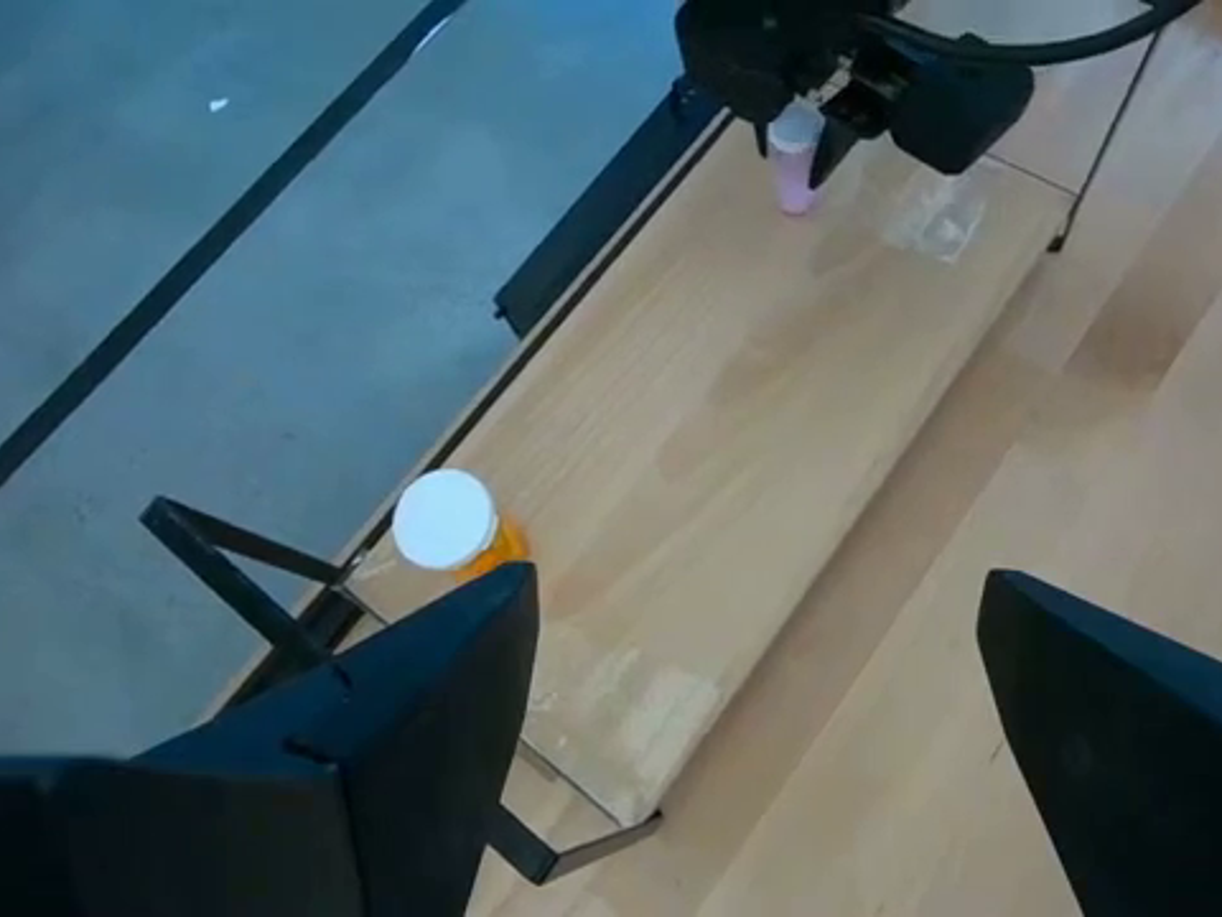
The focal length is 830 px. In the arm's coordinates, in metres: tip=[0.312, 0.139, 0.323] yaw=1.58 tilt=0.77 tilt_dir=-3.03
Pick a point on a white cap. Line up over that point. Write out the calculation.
White cap: pixel (446, 523)
Going straight down, the gripper lands at: (777, 772)
Error right in the image ≈ -0.141 m
Error up in the image ≈ 0.099 m
Image right, in the arm's axes = (cos(yaw), sin(yaw)) = (cos(1.58), sin(1.58)) = (-0.009, 1.000)
Image up, in the arm's axes = (-sin(yaw), cos(yaw)) = (-1.000, -0.009)
Move = error right × image right + error up × image up = -0.141 × (-0.009, 1.000) + 0.099 × (-1.000, -0.009) = (-0.098, -0.142) m
Target = tip + move = (0.312, 0.139) + (-0.098, -0.142) = (0.214, -0.003) m
Distance to move = √((-0.098)² + (-0.142)²) = 0.173 m
Lined up before the move (within 0.02 m)? 0.173 ≥ 0.02, so no
